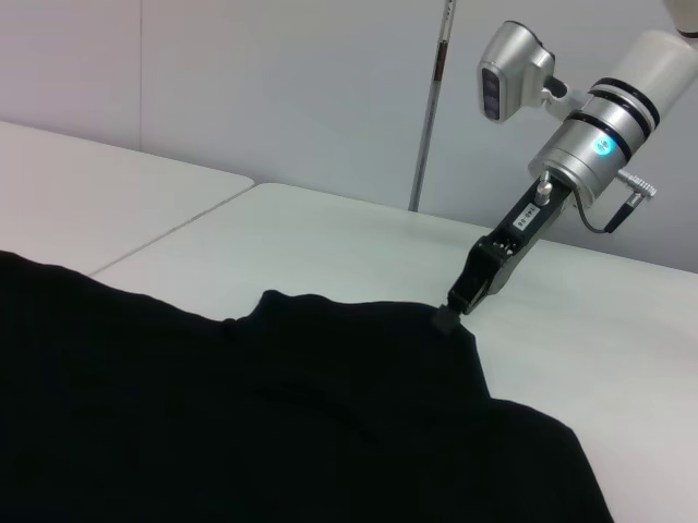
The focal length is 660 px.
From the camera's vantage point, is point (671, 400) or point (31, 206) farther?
point (31, 206)

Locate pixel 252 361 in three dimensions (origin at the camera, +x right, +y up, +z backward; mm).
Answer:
(-59, -63, -437)

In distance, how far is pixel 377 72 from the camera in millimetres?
788

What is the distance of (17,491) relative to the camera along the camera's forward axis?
1.046 ft

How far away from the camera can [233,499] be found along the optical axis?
0.329 metres

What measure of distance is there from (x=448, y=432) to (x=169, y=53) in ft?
2.133

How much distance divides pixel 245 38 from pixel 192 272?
0.372 metres

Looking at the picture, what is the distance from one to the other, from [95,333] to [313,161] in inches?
17.84

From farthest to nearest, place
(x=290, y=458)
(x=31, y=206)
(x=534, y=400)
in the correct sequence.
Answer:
(x=31, y=206) > (x=534, y=400) > (x=290, y=458)

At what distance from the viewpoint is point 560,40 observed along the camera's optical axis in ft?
2.387

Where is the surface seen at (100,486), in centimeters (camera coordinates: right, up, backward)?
(-11.8, -10.9, -32.9)

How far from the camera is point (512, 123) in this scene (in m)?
0.767

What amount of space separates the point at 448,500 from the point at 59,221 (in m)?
0.472

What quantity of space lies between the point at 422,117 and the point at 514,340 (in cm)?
35.0

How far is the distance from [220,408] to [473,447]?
14.8 centimetres

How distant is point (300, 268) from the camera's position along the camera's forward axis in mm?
618

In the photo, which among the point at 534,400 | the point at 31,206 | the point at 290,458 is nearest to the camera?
the point at 290,458

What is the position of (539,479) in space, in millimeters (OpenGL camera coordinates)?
(106, -115, -358)

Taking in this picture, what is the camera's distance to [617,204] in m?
0.768

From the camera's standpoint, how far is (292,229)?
71.0 cm

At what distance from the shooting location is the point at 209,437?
0.368m

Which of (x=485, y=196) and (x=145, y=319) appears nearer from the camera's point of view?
(x=145, y=319)

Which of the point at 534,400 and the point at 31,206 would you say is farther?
the point at 31,206
